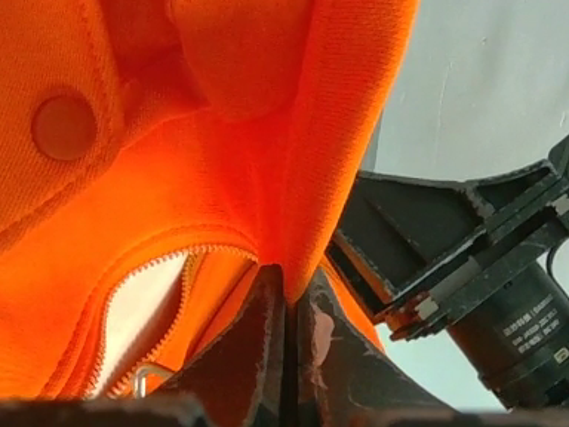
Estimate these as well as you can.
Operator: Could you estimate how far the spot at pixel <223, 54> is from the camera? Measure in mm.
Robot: 146 mm
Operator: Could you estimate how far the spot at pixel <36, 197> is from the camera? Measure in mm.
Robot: 146 mm
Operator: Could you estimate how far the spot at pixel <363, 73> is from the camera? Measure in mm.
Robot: 117 mm
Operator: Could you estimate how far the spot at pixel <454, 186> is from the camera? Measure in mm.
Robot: 301 mm
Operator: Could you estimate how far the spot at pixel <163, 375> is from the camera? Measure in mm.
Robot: 258 mm
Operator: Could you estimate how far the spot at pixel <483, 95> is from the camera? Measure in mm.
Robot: 503 mm
